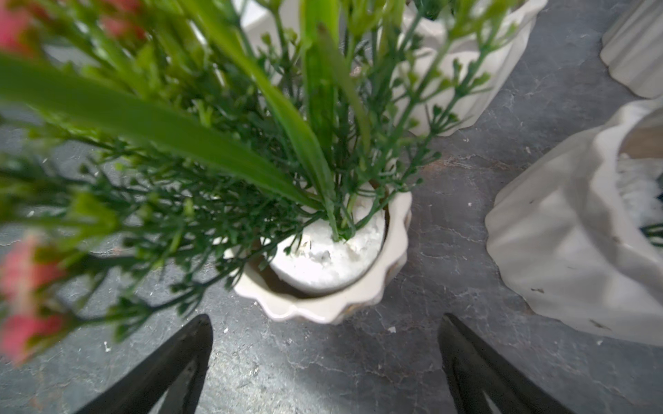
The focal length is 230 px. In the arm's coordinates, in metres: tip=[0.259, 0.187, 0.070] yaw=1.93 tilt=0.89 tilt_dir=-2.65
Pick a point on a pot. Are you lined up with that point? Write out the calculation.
Pot: at (574, 256)
Going straight down, the gripper lands at: (343, 325)
Offset right in the image ≈ 0.099 m
Offset up in the image ≈ 0.028 m
Image right, in the arm's axes = (cos(yaw), sin(yaw)) = (cos(1.93), sin(1.93)) = (-0.352, 0.936)
Image up, in the arm's axes = (-sin(yaw), cos(yaw)) = (-0.936, -0.352)
Move = offset right × image right + offset up × image up = 0.099 × (-0.352, 0.936) + 0.028 × (-0.936, -0.352) = (-0.061, 0.083) m
New position = tip + move = (0.259, 0.187) + (-0.061, 0.083) = (0.198, 0.270) m
Distance to move = √((-0.061)² + 0.083²) = 0.103 m
Lined up (within 0.02 m)? 0.103 ≥ 0.02, so no
